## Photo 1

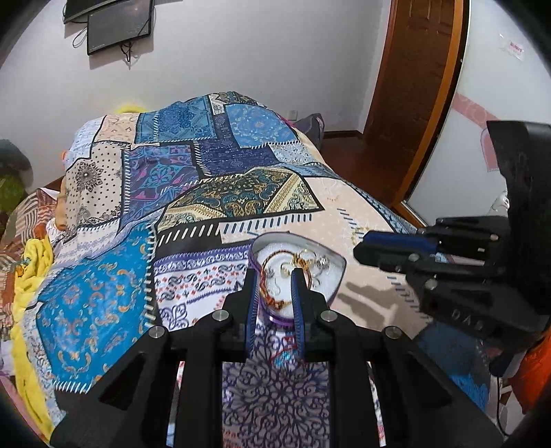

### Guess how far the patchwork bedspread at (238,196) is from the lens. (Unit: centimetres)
28.7 centimeters

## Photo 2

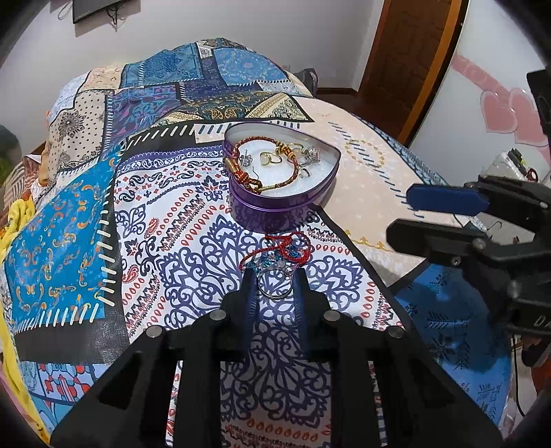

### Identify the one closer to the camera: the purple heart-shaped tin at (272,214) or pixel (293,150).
The purple heart-shaped tin at (272,214)

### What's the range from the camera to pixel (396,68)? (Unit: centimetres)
121.6 centimeters

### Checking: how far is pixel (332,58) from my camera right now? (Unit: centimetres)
140.3 centimeters

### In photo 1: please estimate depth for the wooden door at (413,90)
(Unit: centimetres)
121.9 centimeters

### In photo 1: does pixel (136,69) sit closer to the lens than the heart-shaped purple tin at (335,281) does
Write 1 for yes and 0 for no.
0

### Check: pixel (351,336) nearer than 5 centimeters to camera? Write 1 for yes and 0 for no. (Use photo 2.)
0

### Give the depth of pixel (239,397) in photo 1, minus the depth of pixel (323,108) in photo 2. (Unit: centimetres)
-17.1 centimeters

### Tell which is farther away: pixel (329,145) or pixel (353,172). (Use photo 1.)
Pixel (329,145)

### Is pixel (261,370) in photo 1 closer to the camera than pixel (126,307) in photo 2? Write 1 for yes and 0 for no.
0

